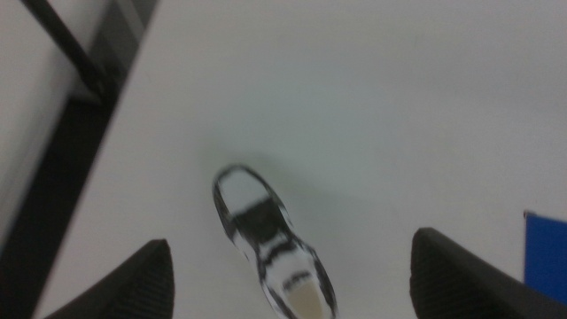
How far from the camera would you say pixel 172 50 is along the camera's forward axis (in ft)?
1.375

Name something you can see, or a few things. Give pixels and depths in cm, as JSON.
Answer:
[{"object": "shoe", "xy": [272, 244], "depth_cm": 29.3}]

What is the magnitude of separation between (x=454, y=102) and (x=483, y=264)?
1.130ft

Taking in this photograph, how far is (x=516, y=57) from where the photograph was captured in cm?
42.5

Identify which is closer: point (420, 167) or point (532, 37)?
point (420, 167)

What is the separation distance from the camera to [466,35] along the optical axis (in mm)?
433

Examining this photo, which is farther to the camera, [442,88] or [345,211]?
[442,88]

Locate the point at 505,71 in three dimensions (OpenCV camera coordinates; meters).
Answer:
(0.226, -0.094, 0.418)

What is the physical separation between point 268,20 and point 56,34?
0.682 ft

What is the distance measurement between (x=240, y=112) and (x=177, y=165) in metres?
0.079

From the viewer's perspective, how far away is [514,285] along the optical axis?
8.2cm

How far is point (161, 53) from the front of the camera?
1.370ft

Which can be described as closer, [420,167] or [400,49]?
[420,167]

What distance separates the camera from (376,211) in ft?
1.183

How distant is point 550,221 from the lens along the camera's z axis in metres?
0.361

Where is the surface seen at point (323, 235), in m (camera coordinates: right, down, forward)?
(0.032, 0.065, 0.352)

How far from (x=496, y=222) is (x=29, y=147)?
44.4cm

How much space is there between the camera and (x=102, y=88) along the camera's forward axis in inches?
17.85
